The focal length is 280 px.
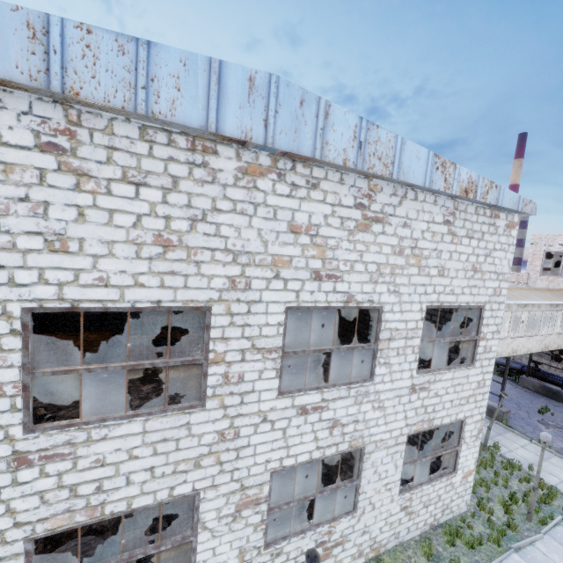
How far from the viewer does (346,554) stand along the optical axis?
8.14 metres

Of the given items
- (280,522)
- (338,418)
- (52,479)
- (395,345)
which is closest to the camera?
(52,479)

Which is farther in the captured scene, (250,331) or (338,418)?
(338,418)

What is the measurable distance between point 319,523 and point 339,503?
9.47 ft

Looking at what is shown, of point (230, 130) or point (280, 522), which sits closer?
point (230, 130)

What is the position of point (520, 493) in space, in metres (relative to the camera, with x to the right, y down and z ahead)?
(9.90, 8.80, 11.66)

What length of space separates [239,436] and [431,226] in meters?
7.24

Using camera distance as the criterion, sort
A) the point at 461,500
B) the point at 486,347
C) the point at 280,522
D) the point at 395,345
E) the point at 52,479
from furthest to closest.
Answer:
the point at 461,500
the point at 486,347
the point at 280,522
the point at 395,345
the point at 52,479

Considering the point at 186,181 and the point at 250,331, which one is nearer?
the point at 186,181

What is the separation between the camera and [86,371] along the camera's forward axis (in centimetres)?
481

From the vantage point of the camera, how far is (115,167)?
15.0 feet

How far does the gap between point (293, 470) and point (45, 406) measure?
889 centimetres

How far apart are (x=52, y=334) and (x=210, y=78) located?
41.3ft

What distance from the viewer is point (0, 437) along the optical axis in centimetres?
441

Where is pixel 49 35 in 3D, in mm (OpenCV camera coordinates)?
(-3128, -3318, 3799)

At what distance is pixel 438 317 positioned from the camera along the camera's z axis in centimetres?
1172

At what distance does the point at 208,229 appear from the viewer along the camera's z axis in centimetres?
529

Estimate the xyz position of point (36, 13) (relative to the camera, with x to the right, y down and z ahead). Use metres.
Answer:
(-3.23, -3.54, 3.72)

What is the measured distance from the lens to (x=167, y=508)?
9258 mm

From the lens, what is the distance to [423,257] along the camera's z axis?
781cm

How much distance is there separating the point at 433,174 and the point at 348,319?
36.2 feet

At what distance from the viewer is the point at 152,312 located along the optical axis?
45.1 feet

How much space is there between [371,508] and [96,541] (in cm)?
758
